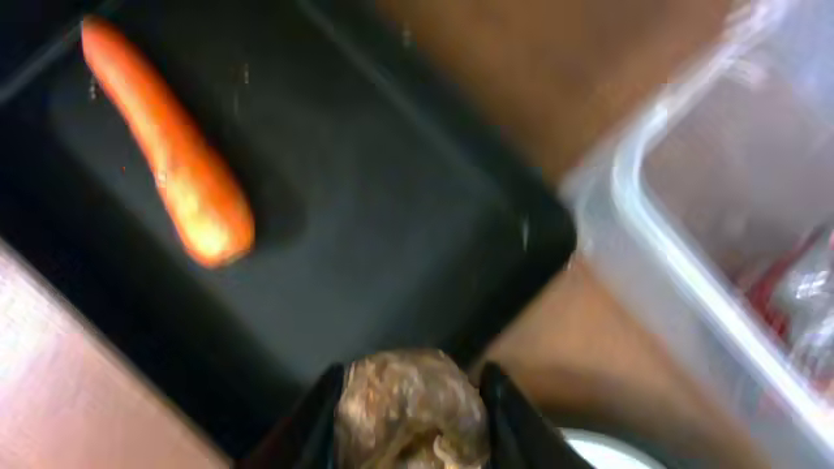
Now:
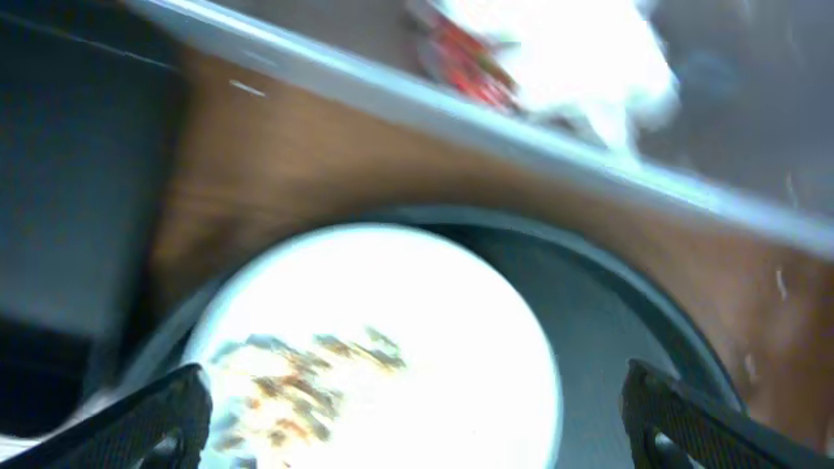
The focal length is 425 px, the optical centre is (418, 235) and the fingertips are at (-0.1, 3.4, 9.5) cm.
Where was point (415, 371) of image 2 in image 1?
out of view
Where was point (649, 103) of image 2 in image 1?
out of view
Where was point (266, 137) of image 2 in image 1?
[560, 315]
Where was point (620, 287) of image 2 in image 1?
out of view
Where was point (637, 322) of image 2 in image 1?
out of view
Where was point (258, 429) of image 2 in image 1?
out of view
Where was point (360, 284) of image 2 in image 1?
out of view
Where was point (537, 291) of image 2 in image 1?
out of view
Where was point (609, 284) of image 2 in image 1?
out of view
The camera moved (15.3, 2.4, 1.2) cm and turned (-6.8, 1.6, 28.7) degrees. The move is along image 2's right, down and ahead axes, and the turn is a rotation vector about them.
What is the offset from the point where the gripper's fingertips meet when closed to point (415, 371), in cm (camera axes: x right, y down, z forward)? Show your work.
In image 1: out of view, so can't triangulate
Depth ≈ 22.0 cm
Right of the camera = (x − centre x) × depth ÷ focal length = (415 − 418) × 22.0 ÷ 425 = -0.2 cm
Down from the camera = (y − centre y) × depth ÷ focal length = (371 − 235) × 22.0 ÷ 425 = 7.0 cm
Offset = (right, down, depth) − fingertips = (-0.2, 7.0, 22.0) − (-0.1, 3.4, 9.5) = (-0.1, 3.6, 12.5) cm
Between the fingers? no
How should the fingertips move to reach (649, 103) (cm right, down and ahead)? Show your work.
In image 1: out of view, so can't triangulate
Depth ≈ 23.1 cm
Right of the camera ≈ 12.7 cm
Down from the camera ≈ -7.3 cm
Offset = (right, down, depth) − fingertips = (12.7, -7.3, 23.1) − (-0.1, 3.4, 9.5) = (12.8, -10.7, 13.6) cm
Between the fingers? no
